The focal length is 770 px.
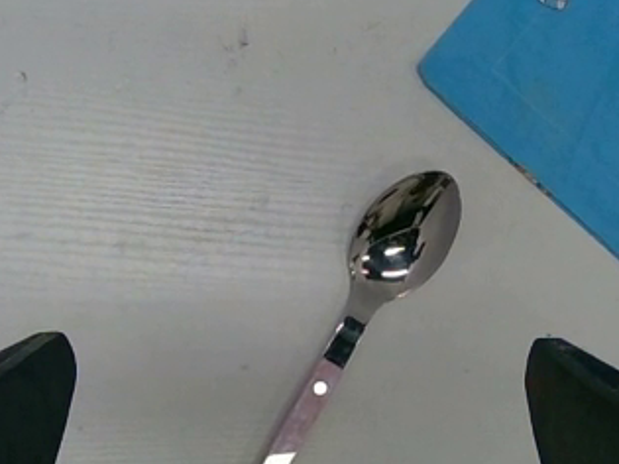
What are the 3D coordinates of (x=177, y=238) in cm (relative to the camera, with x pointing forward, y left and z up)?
(33.9, 5.7, -0.3)

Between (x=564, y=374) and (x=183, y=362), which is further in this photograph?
(x=183, y=362)

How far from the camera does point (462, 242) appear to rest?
358 millimetres

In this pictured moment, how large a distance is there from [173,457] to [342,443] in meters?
0.075

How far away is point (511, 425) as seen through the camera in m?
0.356

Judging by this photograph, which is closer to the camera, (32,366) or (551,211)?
(32,366)

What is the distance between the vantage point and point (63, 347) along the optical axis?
145 mm

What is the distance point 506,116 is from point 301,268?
12.1cm

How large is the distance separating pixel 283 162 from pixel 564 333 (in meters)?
0.156

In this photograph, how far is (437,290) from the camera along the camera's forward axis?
1.163 feet

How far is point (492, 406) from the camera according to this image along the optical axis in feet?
1.165

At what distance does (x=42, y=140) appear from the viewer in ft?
1.094

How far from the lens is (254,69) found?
1.142 ft

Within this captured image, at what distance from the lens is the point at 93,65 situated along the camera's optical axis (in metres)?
0.338

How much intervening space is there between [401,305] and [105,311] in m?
0.132

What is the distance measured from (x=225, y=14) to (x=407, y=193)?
0.375ft

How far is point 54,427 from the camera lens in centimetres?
14.0

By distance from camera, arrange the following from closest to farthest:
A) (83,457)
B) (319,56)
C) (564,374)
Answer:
(564,374) → (83,457) → (319,56)

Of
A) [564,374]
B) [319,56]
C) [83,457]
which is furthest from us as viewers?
[319,56]

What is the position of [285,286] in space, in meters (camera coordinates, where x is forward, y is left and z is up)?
(0.344, 0.010, -0.024)

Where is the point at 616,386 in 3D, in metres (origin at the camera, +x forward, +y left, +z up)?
(0.110, -0.045, -0.023)

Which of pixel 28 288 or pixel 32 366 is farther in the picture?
pixel 28 288

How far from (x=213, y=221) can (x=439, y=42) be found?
0.440 feet
